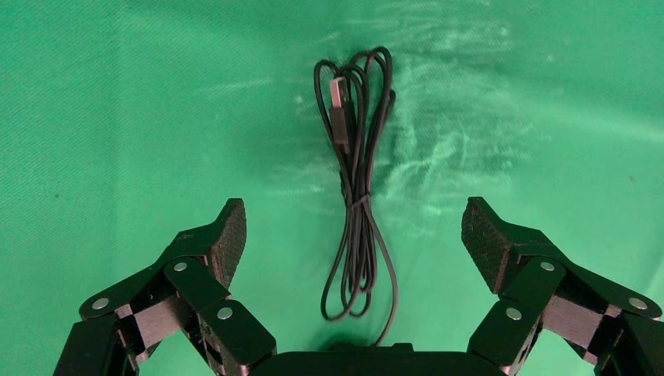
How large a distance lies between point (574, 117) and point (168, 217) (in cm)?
22.8

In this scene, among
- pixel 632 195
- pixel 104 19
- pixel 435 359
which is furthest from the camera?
pixel 632 195

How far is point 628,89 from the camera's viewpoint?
0.180 meters

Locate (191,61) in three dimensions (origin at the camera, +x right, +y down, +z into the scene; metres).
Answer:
(-0.070, -0.064, 0.166)

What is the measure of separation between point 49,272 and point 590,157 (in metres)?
0.315

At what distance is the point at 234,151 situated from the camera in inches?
7.03

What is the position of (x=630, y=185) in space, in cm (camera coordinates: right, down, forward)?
(17.3, -0.4, 19.7)

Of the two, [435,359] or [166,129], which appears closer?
[435,359]

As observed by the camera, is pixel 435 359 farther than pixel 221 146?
No

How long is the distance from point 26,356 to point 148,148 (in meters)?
0.156

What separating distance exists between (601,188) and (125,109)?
266 millimetres

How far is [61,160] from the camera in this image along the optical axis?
0.176 metres

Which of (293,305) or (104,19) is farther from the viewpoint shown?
(293,305)

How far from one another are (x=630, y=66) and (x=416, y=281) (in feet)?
0.534

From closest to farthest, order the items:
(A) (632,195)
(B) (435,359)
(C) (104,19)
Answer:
(B) (435,359) → (C) (104,19) → (A) (632,195)

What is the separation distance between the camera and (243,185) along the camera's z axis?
18.4cm

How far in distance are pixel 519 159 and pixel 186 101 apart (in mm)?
182

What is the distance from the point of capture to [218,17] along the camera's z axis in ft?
0.532

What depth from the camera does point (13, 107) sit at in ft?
0.551

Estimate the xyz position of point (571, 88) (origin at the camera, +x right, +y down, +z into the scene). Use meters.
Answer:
(0.127, -0.055, 0.181)

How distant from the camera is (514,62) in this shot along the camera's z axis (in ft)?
0.581

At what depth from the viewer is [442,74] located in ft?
0.583

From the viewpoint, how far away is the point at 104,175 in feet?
0.587
